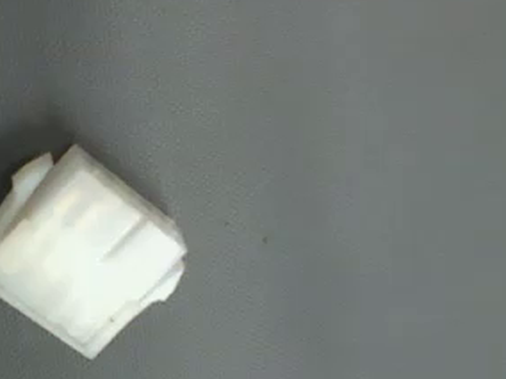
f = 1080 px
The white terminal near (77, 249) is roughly 0.03 meters across.
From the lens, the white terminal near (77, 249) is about 0.17 meters away.
